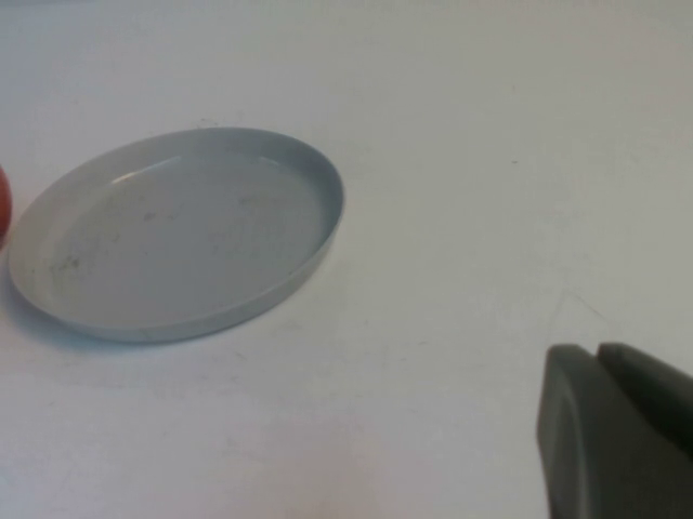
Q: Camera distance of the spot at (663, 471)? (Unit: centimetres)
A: 7.4
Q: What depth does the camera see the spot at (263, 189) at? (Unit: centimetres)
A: 38.4
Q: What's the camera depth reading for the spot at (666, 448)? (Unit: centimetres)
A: 8.0
